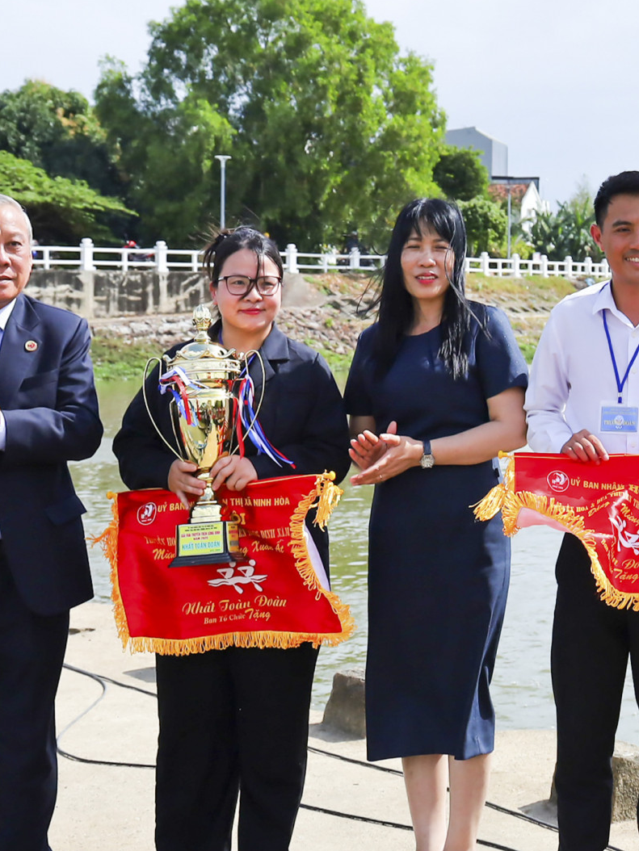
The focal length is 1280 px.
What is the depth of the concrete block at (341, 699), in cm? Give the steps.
Edges: (352, 668), (353, 735)
Actual span ≈ 28.2 cm
Span in pixels = √((353 - 352)² + (735 - 668)²) = 67 px
Depth = focal length × actual span / span in pixels = 1280 × 28.2 / 67 = 538.7 cm
